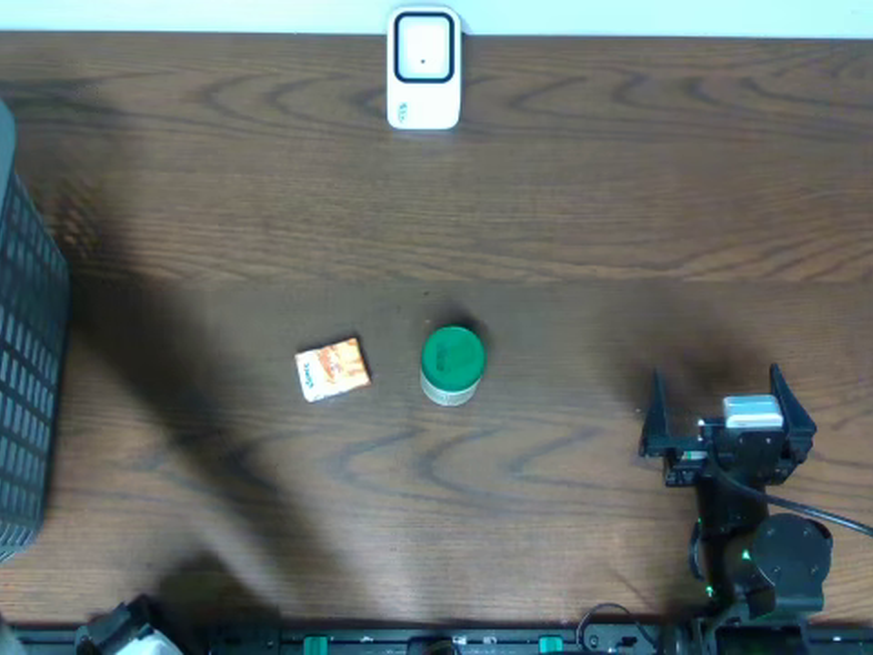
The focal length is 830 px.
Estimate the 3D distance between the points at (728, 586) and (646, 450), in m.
0.127
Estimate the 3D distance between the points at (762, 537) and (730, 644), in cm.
10.1
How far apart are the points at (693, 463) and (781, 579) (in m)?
0.130
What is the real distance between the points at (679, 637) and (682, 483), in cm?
13.1
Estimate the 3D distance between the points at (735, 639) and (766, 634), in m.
0.028
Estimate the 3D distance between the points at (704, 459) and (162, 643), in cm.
47.5
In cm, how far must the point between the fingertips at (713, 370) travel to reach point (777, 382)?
5.5
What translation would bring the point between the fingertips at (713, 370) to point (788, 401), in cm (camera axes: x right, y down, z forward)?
4.5, 2.4, -4.9
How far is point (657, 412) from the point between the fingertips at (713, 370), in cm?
7.7
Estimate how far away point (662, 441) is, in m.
0.707
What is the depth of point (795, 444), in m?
0.704
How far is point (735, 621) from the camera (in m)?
0.636
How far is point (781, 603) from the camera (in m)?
0.579
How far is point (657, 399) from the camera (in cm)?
73.7
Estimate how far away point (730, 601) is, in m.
0.659
